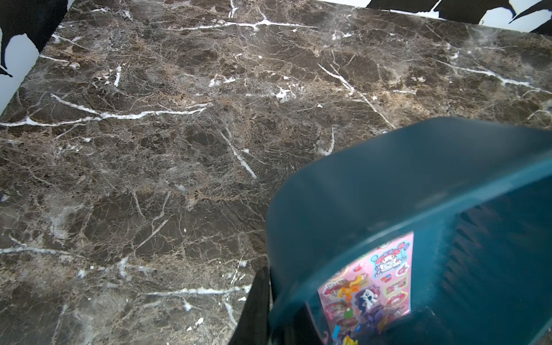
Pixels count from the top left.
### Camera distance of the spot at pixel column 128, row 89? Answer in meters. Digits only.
0.300

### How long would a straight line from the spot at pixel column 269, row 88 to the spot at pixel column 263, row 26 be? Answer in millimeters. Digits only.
138

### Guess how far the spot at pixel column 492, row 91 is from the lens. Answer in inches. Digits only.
14.0

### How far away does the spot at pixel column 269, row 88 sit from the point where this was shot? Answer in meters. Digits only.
0.321

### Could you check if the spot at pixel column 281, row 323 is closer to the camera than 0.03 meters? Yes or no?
no

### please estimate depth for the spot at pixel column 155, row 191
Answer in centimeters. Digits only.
25.1

